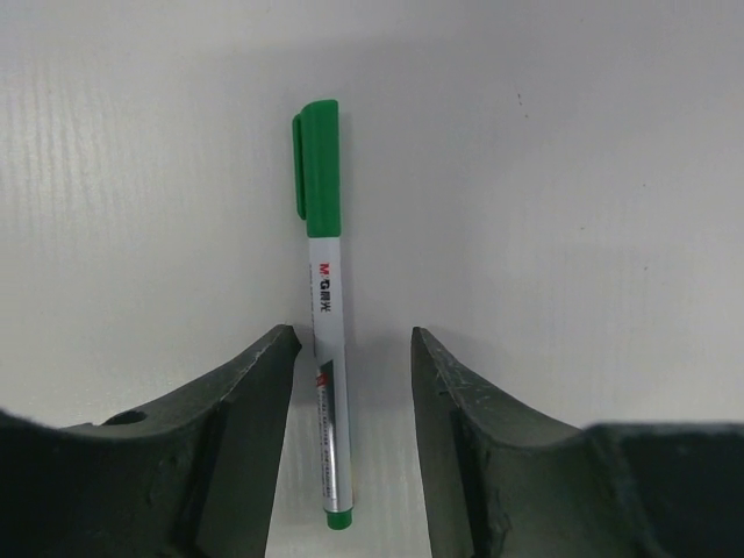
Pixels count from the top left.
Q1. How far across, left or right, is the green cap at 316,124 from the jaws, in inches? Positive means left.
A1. 0.7

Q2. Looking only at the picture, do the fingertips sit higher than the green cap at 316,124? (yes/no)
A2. no

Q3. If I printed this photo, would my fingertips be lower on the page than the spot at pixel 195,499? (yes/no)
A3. no

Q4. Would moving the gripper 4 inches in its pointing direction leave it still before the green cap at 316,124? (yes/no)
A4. no

